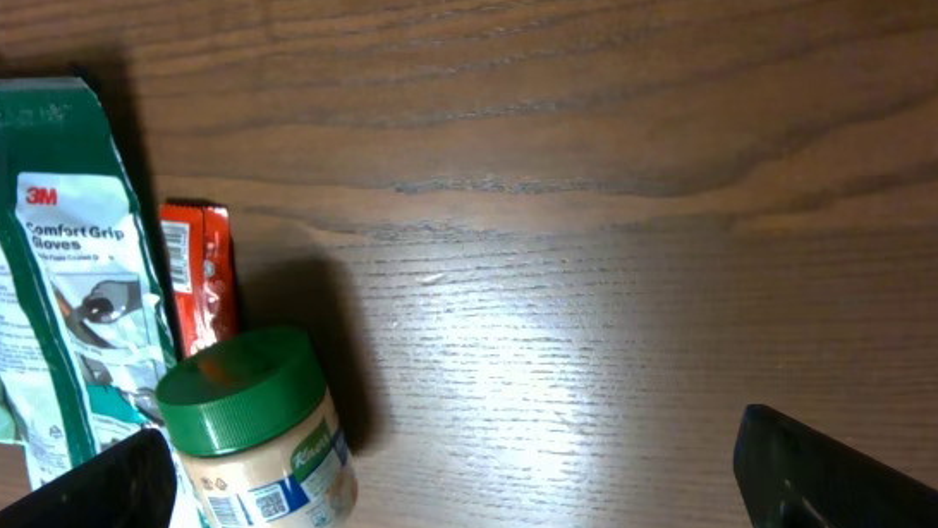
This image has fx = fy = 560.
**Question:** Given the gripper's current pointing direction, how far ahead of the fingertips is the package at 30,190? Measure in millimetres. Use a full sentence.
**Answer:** The along-axis distance from the fingertips to the package at 30,190 works out to 175mm.

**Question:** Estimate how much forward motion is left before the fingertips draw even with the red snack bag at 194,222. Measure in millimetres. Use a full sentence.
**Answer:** The red snack bag lies ahead of the gripper tips, along the gripper axis, by 165mm.

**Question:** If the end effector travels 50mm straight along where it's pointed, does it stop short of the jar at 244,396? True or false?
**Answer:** true

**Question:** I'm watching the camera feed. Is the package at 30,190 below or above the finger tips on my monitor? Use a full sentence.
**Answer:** The package at 30,190 appears above the finger tips in the picture.

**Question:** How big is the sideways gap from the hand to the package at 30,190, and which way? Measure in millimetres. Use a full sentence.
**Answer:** Lining my fingers up with the package at 30,190 takes a sideways move of 193mm left.

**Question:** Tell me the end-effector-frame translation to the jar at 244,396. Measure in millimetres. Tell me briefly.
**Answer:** It's 75mm left, 63mm down and 99mm forward.

